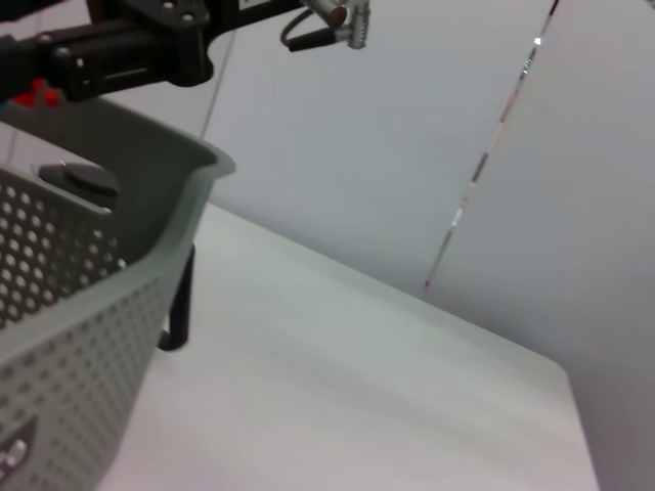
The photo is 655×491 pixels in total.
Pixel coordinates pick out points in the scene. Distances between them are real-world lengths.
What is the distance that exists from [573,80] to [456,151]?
164 mm

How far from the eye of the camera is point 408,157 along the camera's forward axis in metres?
0.846

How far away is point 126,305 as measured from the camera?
25.4 centimetres

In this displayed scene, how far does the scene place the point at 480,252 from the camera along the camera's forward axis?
33.80 inches

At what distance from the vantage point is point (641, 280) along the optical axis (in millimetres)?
816

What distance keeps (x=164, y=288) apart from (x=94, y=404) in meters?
0.060

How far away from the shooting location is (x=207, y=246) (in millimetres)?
745

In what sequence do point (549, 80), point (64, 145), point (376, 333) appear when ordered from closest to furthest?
point (64, 145), point (376, 333), point (549, 80)

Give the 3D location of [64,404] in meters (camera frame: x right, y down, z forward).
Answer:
(-0.095, 0.057, 0.233)

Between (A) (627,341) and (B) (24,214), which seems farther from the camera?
(A) (627,341)

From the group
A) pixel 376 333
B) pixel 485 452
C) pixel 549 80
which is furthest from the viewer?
pixel 549 80

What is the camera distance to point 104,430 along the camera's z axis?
11.74 inches

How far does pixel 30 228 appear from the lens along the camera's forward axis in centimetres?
37.5

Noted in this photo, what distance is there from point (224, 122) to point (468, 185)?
350 millimetres

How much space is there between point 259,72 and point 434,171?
0.901ft

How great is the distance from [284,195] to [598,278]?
17.31 inches

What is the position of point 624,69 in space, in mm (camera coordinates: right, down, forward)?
(370, -222, 769)

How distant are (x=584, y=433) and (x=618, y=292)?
8.09 inches

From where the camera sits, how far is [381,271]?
35.30 inches

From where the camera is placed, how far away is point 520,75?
2.609 feet

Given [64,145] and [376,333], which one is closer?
[64,145]

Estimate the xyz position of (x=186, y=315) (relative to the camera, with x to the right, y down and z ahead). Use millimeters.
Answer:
(-98, 48, 454)

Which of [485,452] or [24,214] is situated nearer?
[24,214]
